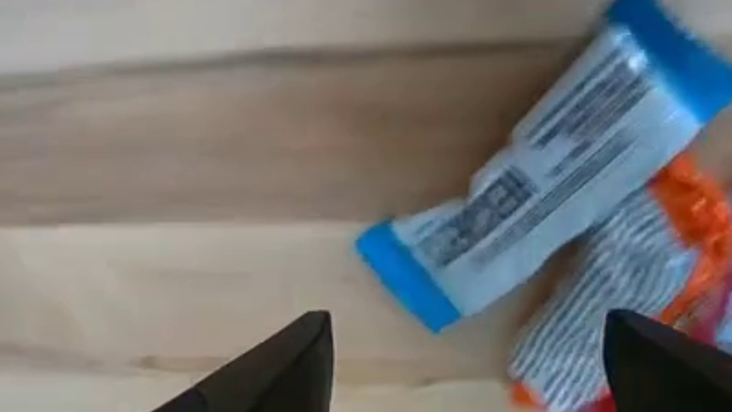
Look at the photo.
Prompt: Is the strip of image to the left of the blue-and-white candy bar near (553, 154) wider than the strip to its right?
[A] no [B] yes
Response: B

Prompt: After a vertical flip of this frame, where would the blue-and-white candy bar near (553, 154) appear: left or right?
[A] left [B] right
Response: B

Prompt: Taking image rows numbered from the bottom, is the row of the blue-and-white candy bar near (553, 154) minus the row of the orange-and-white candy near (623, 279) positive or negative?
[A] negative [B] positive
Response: B

